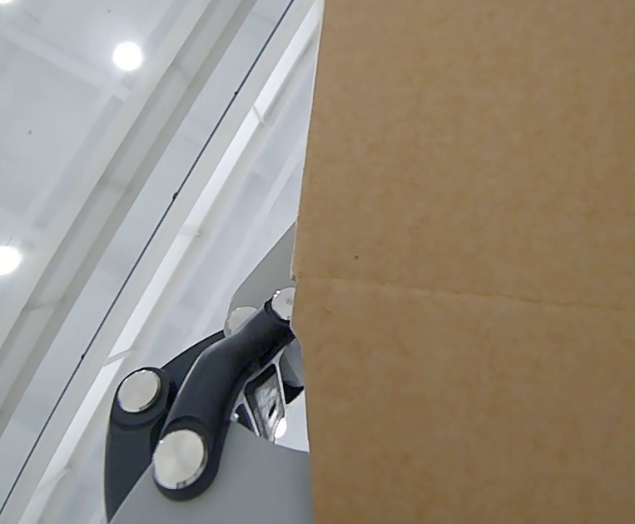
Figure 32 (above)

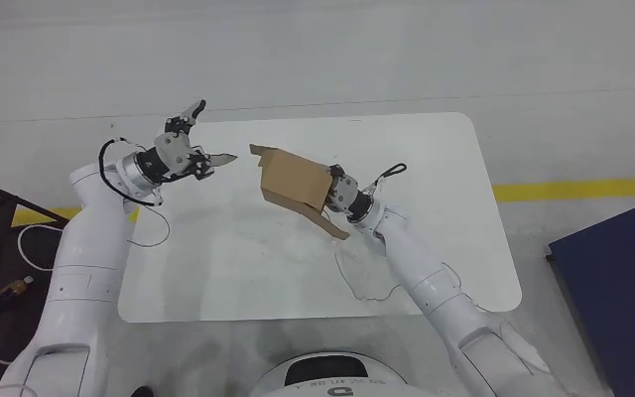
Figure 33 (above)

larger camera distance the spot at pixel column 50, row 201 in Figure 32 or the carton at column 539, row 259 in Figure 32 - the spot at pixel column 50, row 201 in Figure 32
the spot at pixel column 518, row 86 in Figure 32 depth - 6 cm
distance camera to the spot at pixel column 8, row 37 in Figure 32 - 302 cm
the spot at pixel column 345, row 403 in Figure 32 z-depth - 6 cm
